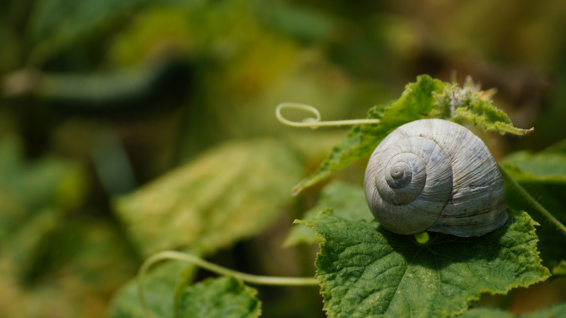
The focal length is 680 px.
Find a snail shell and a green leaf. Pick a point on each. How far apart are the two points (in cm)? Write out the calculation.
Snail shell: pixel (435, 181), depth ≈ 16.9 cm
Green leaf: pixel (415, 109), depth ≈ 18.7 cm
Difference in the image plane ≈ 1.9 cm
Depth difference = 18.7 − 16.9 = 1.8 cm
Distance = √(difference in the image plane² + depth difference²) = √(1.9² + 1.8²) = 2.6 cm
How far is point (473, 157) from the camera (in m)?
0.17
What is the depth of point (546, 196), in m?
0.21
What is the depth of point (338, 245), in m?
0.17
